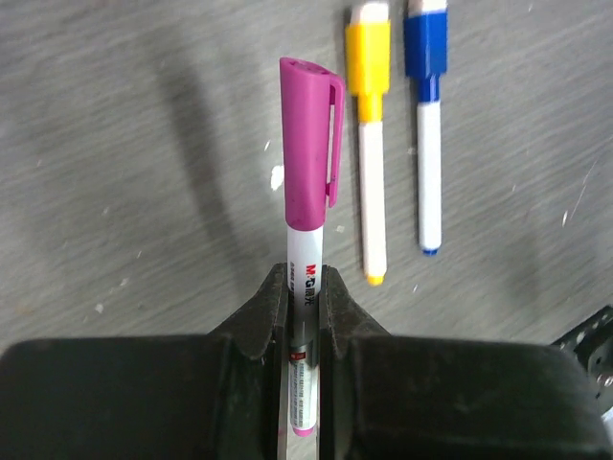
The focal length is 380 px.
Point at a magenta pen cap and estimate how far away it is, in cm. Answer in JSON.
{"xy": [311, 88], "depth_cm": 8.6}
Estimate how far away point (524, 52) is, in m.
0.175
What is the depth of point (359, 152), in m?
0.155
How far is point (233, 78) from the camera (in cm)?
13.0
